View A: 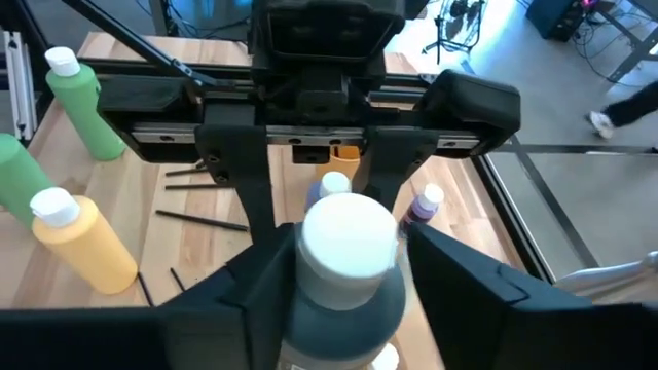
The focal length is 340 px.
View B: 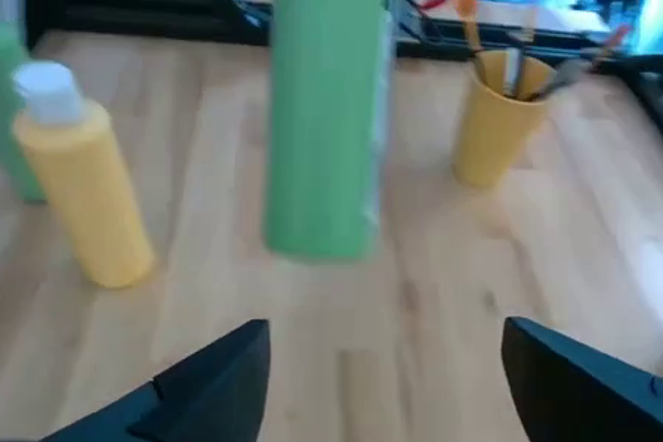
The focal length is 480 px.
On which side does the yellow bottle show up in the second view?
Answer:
left
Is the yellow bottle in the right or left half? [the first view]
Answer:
left
